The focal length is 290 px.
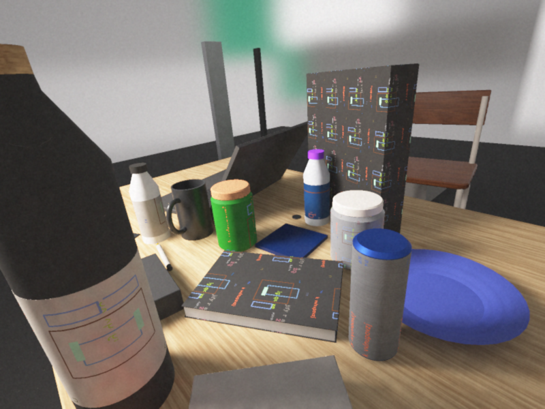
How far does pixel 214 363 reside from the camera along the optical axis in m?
0.317

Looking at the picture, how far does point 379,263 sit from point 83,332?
24.1 cm

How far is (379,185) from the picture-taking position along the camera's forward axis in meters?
0.476

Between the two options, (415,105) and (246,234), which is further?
(415,105)

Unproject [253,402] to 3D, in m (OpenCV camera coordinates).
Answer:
(-0.016, 0.166, 0.242)

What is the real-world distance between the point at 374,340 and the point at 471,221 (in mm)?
402

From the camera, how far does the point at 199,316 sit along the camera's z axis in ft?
1.237

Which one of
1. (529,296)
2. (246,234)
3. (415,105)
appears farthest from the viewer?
(415,105)

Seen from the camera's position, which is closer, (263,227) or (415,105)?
(263,227)

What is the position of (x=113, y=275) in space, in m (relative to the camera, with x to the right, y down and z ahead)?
(-0.119, 0.053, 0.217)

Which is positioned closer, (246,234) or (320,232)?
(246,234)

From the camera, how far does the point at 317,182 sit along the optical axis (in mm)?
552

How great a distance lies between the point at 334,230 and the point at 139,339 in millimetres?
294

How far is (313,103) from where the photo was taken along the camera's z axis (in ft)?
1.922

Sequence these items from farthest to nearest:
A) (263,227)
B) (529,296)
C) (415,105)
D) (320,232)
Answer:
(415,105), (263,227), (320,232), (529,296)

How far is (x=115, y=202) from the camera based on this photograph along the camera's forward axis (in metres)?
0.217

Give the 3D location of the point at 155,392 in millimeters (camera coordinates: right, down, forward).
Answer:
(-109, 175, 270)

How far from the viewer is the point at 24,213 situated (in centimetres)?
17.3

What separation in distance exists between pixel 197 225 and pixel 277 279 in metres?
0.225

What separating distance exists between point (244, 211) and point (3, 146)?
1.131 feet

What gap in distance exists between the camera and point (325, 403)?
23.6 cm

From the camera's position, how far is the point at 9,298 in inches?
61.89

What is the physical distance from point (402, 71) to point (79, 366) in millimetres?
499
